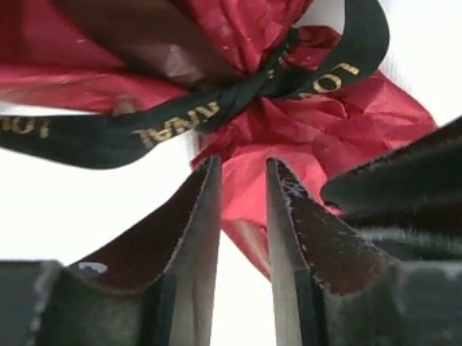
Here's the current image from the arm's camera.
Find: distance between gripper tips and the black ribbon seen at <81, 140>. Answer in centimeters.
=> 9.7 centimeters
